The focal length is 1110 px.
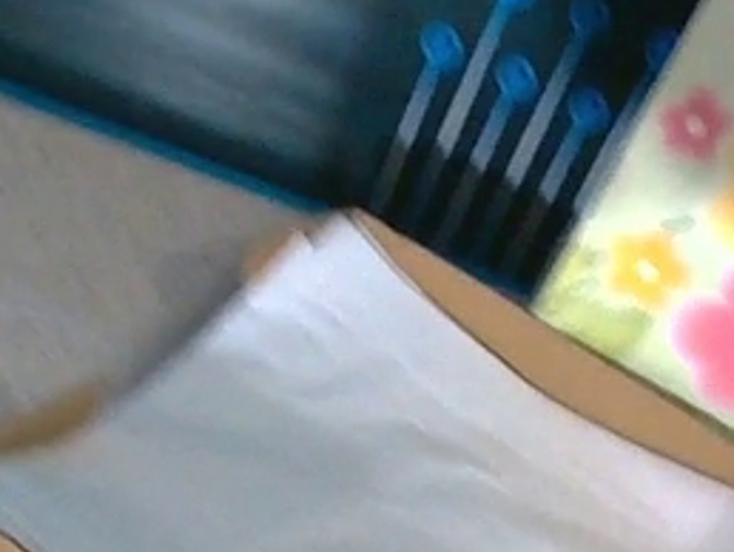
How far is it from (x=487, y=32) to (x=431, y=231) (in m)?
0.103

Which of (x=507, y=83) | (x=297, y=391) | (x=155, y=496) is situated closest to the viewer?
(x=155, y=496)

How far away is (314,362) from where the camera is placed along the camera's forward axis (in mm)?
376

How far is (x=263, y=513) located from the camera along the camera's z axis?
31.6 cm

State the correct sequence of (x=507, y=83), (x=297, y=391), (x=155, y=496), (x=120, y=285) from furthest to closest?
(x=507, y=83) → (x=120, y=285) → (x=297, y=391) → (x=155, y=496)

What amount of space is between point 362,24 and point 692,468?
0.251 m

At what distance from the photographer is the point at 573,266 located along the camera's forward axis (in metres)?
0.393

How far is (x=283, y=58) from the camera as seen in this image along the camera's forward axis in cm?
52.9

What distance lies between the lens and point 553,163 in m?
0.537

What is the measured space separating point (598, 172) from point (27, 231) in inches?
10.26

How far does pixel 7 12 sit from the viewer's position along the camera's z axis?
0.535 metres

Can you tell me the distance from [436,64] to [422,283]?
141 mm

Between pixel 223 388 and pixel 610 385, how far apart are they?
0.470 ft

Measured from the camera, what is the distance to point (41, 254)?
0.435 m

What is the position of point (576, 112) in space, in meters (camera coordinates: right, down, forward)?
(0.099, -0.076, 0.524)

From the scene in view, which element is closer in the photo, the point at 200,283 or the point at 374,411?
the point at 374,411

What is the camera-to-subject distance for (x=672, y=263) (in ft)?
1.238

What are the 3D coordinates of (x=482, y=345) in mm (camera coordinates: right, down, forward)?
(44, 27, 418)

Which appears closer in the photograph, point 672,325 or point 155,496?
point 155,496

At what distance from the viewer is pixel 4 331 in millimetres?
395

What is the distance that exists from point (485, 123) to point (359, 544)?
26.6 centimetres

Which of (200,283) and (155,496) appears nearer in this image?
(155,496)

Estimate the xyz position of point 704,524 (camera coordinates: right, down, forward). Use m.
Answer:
(0.119, 0.087, 0.374)
